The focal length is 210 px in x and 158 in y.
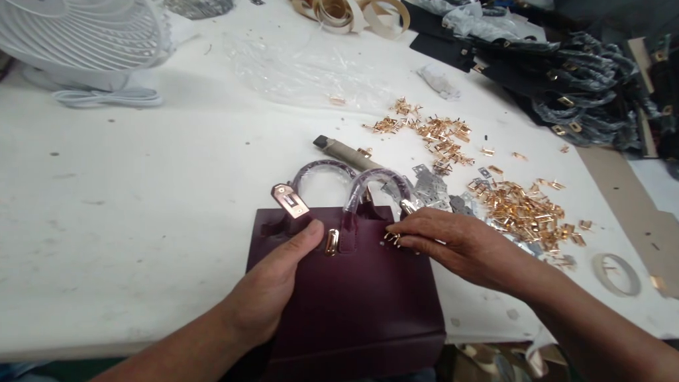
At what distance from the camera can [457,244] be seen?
0.634ft

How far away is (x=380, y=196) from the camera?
0.322 meters

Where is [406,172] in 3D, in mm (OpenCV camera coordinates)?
(118, -44, 350)

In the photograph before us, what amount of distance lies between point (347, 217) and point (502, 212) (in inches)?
12.00

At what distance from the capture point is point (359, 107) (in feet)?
1.210

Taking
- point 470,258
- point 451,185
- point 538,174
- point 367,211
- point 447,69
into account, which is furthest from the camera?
point 447,69

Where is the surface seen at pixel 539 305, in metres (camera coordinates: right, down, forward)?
(0.171, 0.130, 0.174)

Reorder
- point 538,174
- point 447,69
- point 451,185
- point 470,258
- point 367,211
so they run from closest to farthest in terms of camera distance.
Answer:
point 470,258
point 367,211
point 451,185
point 538,174
point 447,69

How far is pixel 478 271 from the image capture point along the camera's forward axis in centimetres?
18.9

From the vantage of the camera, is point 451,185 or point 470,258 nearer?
point 470,258

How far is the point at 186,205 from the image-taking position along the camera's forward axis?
281 millimetres

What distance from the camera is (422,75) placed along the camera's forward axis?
1.503 feet

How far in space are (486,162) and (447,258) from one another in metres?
0.323

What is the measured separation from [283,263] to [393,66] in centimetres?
58.6

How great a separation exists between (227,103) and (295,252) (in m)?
0.327

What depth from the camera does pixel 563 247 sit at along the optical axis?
13.83 inches

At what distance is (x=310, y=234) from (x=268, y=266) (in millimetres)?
43

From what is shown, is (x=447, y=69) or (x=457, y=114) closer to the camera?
(x=457, y=114)

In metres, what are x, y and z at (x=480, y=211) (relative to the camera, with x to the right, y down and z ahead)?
(0.249, 0.049, 0.347)

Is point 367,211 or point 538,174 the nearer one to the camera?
point 367,211

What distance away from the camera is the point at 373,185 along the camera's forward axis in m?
0.326

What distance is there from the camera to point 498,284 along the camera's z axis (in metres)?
0.183

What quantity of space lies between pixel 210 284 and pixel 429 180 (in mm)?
340
